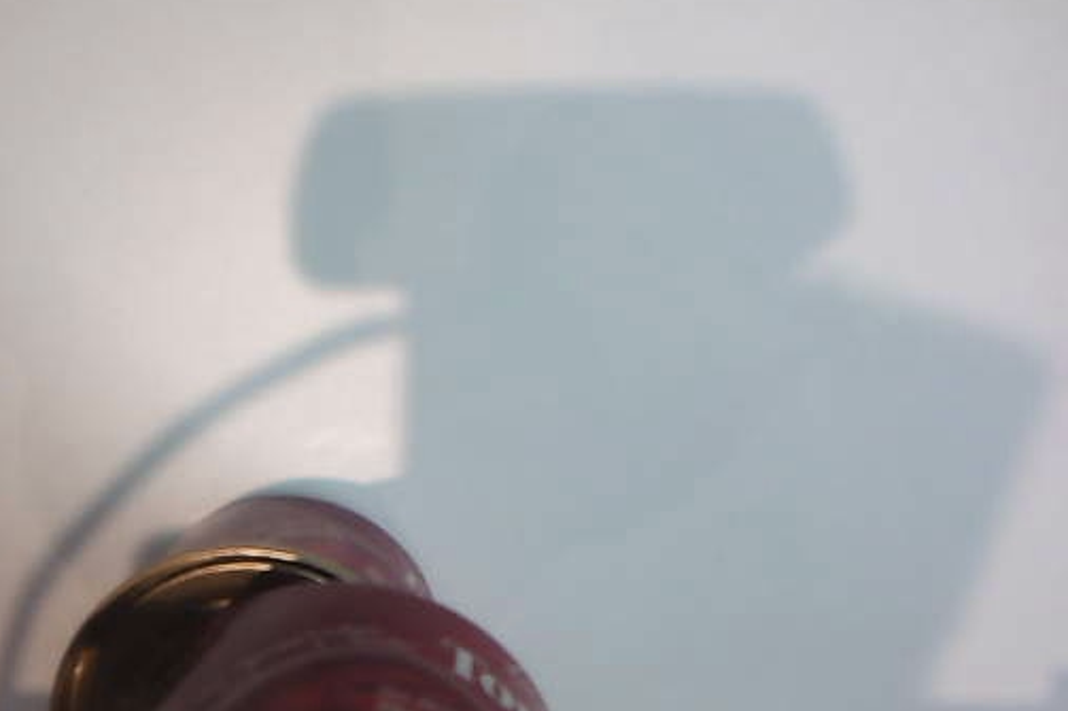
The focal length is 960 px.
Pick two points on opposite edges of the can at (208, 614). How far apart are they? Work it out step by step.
True size ~ 5.6 cm
Edges: (51, 701), (372, 524)
Size in the image = sqrt((372 - 51)**2 + (701 - 524)**2) = 367 px
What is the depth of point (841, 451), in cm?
16.1
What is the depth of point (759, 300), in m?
0.156
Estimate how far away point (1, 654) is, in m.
0.173
